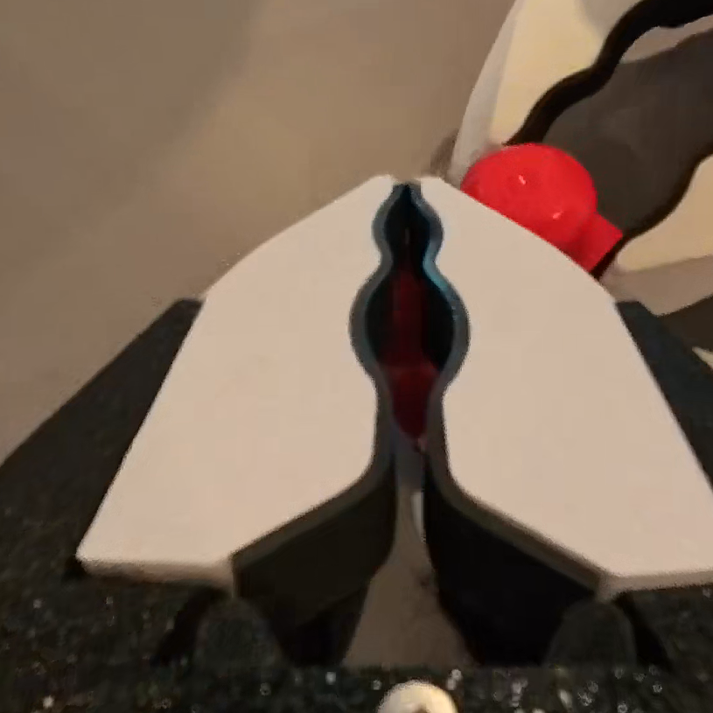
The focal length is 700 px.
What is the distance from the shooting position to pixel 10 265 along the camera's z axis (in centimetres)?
24.3

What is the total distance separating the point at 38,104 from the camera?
264 mm

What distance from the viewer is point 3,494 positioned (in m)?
0.08

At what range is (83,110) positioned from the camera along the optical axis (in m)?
0.26
